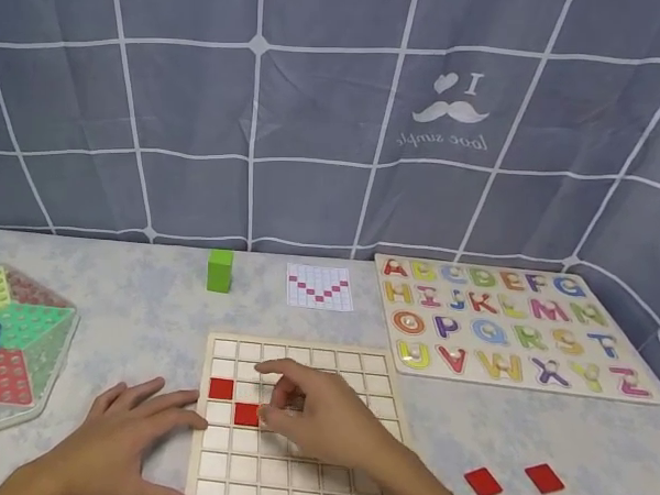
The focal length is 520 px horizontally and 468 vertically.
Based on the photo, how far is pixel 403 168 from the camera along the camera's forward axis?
2.310ft

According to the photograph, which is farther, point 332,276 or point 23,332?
point 332,276

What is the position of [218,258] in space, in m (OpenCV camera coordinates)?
(-0.144, 0.017, 0.670)

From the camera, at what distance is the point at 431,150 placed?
0.696 meters

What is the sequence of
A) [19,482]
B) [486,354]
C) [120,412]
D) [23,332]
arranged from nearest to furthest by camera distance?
[19,482]
[120,412]
[23,332]
[486,354]

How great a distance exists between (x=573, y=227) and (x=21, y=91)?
751mm

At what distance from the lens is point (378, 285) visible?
77.1cm

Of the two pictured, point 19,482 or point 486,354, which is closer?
point 19,482

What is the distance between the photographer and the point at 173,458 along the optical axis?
0.515 m

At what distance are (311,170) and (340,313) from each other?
21.3 centimetres

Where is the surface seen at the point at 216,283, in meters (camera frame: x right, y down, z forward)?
(-0.151, 0.054, 0.690)

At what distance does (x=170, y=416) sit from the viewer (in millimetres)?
516

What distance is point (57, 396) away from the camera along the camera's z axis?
20.94 inches

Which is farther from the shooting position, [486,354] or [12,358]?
[486,354]

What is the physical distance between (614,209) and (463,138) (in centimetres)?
24.1

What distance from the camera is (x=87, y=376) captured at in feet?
1.830

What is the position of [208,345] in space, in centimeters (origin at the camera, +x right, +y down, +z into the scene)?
(-14.6, 13.2, 62.5)

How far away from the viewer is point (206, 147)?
0.640 meters

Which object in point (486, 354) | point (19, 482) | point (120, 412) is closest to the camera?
point (19, 482)

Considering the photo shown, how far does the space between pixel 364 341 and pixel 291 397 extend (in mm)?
143

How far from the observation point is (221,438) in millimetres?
543

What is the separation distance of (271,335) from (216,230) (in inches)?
7.71

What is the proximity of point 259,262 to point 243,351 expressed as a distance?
17.0 centimetres
